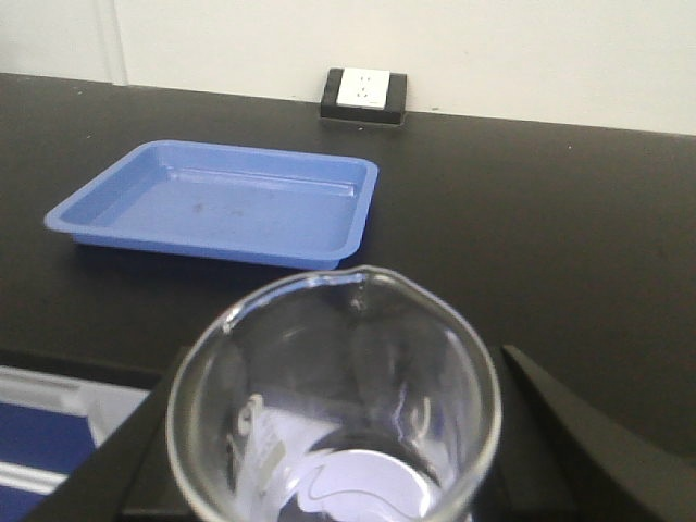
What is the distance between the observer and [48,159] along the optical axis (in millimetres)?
761

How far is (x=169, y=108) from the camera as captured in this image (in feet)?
3.215

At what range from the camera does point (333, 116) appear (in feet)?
3.173

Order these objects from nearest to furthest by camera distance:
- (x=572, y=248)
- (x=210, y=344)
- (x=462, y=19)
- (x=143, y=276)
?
(x=210, y=344)
(x=143, y=276)
(x=572, y=248)
(x=462, y=19)

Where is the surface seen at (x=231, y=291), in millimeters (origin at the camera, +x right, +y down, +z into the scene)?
(-108, 45, 512)

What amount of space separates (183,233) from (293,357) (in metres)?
0.515

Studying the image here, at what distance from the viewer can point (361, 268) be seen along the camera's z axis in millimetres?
535

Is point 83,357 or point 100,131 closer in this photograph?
point 83,357

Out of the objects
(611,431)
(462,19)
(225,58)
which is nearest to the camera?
(611,431)

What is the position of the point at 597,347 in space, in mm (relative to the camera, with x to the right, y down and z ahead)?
(217, 88, 463)

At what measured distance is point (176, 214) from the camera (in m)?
0.638

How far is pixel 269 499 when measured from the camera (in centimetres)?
10.7

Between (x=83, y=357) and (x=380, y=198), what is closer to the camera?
(x=83, y=357)

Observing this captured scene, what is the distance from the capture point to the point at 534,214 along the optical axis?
2.205ft

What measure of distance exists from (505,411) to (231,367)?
0.053 meters

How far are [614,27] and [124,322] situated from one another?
88.0 cm

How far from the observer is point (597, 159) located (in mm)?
838

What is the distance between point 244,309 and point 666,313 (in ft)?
1.678

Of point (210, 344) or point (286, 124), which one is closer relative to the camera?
point (210, 344)

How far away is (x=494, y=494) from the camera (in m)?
0.084

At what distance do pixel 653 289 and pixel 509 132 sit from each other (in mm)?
464

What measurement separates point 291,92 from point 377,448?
1.004 meters

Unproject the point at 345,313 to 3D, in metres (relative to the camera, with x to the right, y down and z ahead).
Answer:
(0.000, 0.015, 0.118)
